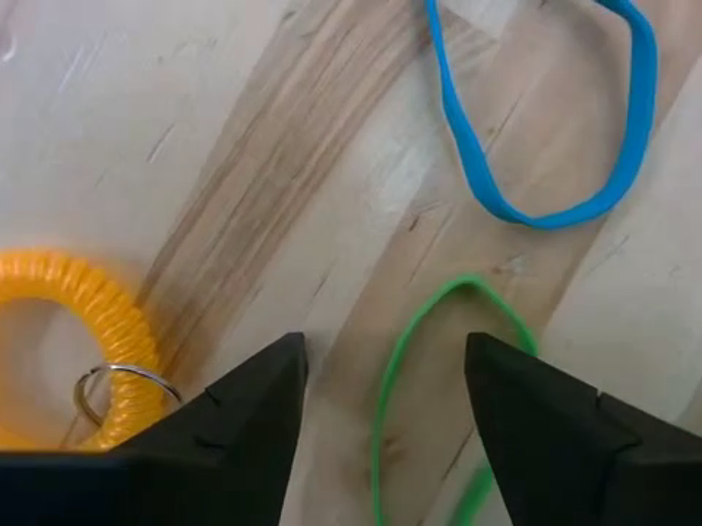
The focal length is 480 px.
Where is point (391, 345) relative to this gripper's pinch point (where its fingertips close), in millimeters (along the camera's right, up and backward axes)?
(1, 1, -2)

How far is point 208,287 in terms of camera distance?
10.6 cm

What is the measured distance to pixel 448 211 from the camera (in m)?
0.109

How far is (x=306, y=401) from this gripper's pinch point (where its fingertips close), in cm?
2.3

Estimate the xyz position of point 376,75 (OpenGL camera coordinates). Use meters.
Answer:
(0.006, 0.041, -0.104)

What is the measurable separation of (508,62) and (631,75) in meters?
0.029

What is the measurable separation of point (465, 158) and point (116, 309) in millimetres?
81

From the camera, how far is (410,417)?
114 mm

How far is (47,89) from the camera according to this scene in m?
0.098

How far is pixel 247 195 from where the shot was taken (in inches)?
4.10

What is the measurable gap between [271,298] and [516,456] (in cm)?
5.9

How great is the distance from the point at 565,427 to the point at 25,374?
0.108 m

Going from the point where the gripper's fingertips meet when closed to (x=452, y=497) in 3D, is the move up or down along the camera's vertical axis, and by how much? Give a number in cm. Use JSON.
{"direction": "down", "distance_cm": 3.8}

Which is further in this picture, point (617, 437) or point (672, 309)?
point (672, 309)

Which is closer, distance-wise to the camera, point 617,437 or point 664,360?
point 617,437

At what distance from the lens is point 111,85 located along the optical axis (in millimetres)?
99

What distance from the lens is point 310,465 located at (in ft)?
0.370

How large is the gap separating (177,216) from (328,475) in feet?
0.231

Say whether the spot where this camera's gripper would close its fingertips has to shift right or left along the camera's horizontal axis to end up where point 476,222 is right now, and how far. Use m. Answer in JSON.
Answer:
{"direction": "right", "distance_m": 0.020}

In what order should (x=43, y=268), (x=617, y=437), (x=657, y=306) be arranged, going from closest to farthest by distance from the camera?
1. (x=617, y=437)
2. (x=43, y=268)
3. (x=657, y=306)

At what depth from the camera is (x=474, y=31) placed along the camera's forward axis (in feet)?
0.341

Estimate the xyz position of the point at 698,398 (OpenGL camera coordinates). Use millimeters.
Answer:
(88, -34, -120)

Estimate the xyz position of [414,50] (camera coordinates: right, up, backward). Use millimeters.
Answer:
(14, 46, -104)

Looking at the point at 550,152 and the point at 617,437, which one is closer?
the point at 617,437

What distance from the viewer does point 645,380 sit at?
0.387ft

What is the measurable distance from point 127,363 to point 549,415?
0.081 meters

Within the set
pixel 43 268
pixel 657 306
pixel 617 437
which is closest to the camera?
pixel 617 437
